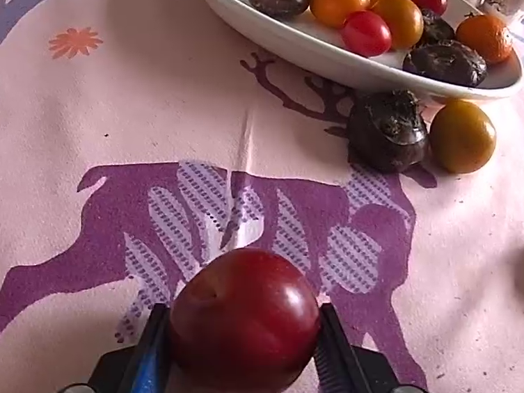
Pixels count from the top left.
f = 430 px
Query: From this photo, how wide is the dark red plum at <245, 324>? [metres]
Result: 0.040 metres
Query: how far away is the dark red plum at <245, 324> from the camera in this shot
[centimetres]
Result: 9.9 centimetres
